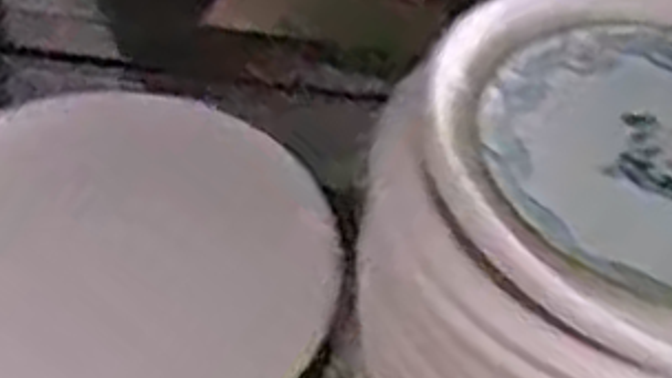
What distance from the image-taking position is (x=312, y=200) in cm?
69.1

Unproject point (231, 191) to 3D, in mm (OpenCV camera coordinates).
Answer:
(-49, 1, 694)

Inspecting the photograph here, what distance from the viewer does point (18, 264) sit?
0.686 meters

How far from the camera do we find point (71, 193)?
69.4 centimetres

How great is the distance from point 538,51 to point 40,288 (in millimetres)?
251

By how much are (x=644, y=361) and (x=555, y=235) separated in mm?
61

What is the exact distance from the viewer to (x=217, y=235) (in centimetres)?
68.9

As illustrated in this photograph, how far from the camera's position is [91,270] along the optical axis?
27.05 inches

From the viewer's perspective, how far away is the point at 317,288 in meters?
0.680

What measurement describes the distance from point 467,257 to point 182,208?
160 millimetres

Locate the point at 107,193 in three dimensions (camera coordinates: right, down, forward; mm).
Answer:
(-107, 2, 696)

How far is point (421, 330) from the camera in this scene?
59.9 centimetres

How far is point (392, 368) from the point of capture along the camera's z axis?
1.991ft

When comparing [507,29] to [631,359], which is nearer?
[631,359]

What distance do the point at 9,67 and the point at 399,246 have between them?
0.467 metres

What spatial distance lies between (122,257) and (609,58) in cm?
24.2

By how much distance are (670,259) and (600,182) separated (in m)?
0.048

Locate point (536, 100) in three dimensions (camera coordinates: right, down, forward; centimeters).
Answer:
(8.8, -3.9, 65.1)

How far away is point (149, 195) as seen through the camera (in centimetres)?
69.5

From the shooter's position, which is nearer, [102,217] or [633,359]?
[633,359]

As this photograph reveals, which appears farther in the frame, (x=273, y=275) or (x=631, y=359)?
(x=273, y=275)
